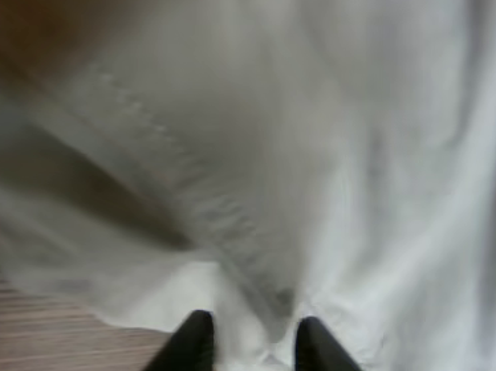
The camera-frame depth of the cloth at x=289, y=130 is 0.132 metres.
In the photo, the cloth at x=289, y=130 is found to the right of the gripper.
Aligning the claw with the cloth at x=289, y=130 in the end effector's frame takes 0.011 metres to the right and 0.028 metres up.
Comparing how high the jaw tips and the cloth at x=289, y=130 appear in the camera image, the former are lower.
